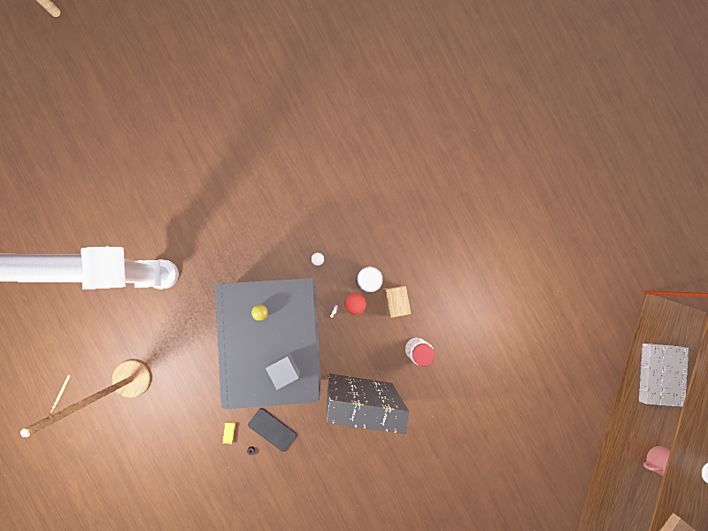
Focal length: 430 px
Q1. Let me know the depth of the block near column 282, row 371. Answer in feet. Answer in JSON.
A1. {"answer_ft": 3.4}

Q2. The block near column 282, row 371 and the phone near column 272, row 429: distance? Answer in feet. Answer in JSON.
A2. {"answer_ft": 1.3}

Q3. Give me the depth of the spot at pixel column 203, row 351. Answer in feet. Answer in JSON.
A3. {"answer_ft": 4.3}

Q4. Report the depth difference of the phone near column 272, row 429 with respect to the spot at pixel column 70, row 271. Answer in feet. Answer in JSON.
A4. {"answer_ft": 1.8}

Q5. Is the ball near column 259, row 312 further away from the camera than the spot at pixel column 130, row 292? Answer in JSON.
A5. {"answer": false}

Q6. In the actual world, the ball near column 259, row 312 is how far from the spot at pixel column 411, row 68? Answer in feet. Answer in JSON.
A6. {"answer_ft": 3.0}

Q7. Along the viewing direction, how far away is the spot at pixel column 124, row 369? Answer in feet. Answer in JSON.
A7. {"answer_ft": 4.2}

